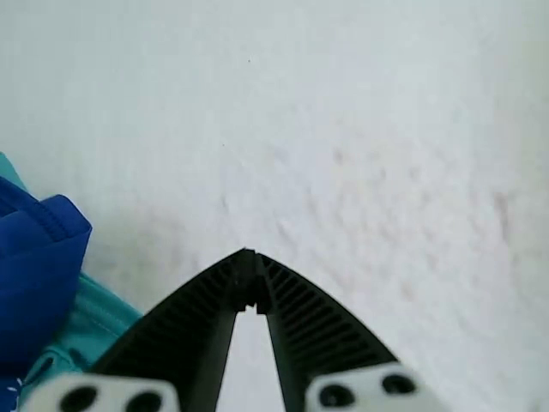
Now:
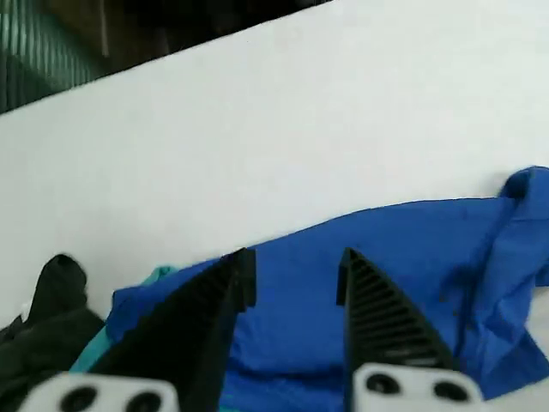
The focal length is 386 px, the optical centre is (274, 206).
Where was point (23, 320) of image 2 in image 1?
out of view
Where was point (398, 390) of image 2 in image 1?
on the gripper
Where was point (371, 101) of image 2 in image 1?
out of view
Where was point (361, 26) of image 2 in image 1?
out of view
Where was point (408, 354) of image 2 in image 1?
on the gripper
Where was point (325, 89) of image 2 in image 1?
out of view
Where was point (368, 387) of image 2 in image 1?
on the gripper
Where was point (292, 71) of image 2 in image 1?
out of view
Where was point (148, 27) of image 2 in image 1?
out of view
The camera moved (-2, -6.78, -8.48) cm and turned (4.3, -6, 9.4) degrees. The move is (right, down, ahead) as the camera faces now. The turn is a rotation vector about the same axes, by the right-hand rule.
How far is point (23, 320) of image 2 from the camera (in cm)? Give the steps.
In image 1: out of view, so can't triangulate
Estimated depth ≈ 35.3 cm
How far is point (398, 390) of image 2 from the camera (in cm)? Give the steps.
In image 1: it moves with the camera, so can't triangulate
Estimated depth ≈ 7.5 cm
